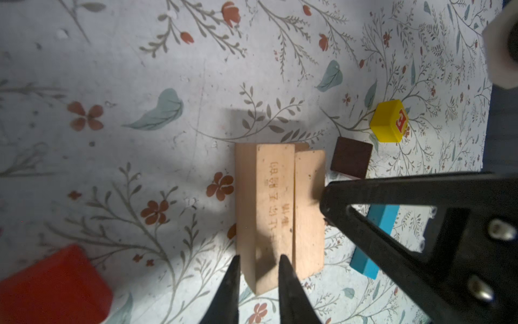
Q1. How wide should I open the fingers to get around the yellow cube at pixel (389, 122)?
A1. 37 millimetres

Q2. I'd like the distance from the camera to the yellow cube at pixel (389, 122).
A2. 170 millimetres

